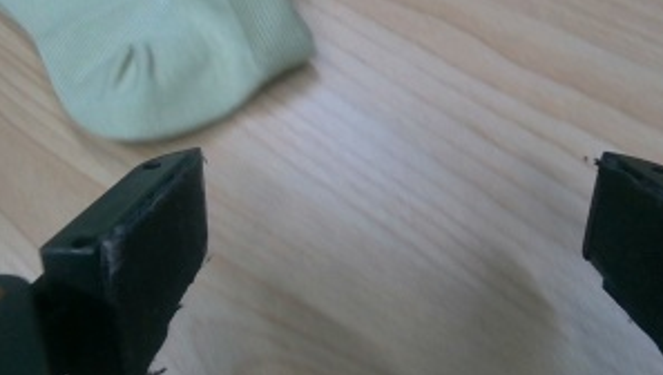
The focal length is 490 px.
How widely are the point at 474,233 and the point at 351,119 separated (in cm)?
4.6

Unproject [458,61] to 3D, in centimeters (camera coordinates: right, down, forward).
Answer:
(3.9, -3.9, 14.5)

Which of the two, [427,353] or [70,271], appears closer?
[70,271]

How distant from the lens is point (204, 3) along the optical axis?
0.146 metres

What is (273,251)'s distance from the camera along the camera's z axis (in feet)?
0.409

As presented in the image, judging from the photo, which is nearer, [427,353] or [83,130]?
[427,353]

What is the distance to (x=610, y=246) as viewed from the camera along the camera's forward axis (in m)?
0.086

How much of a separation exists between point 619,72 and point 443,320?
9.1 cm

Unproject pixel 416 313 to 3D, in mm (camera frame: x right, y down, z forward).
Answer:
(20, 30, 116)

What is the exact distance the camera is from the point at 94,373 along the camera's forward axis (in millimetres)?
69

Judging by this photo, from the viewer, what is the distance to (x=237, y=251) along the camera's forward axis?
0.125 meters

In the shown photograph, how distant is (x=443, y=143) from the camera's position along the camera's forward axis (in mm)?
133

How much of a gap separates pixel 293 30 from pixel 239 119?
30mm

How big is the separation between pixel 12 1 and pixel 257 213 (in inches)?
4.95

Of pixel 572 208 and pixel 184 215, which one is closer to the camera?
pixel 184 215

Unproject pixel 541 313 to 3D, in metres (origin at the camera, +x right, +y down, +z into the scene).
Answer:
(0.049, 0.029, 0.113)

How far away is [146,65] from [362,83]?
6.3cm

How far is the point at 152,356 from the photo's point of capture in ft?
0.249

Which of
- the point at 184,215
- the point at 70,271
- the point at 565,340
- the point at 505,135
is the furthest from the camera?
the point at 505,135

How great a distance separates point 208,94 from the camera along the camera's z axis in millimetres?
139

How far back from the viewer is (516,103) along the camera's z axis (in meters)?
0.137

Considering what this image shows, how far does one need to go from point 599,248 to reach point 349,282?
0.183 ft

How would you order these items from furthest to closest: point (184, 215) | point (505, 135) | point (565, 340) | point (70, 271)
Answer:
point (505, 135)
point (565, 340)
point (184, 215)
point (70, 271)
